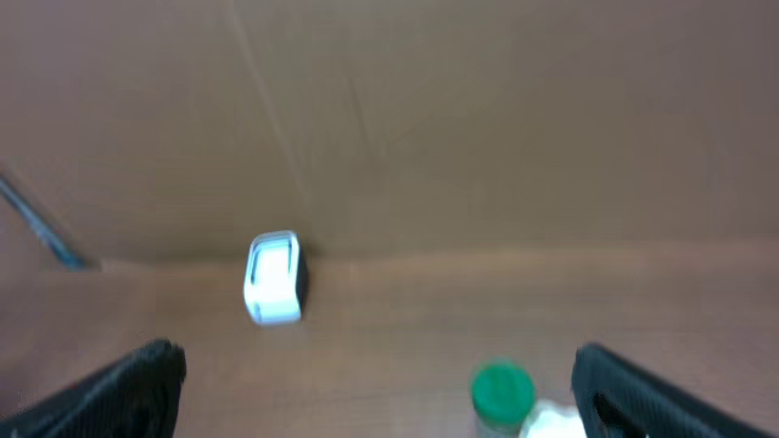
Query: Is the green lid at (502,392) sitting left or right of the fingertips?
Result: right
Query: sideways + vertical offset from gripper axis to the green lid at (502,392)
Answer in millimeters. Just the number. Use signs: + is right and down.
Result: [119, 265]
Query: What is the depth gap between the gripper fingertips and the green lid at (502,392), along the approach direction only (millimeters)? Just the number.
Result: 226
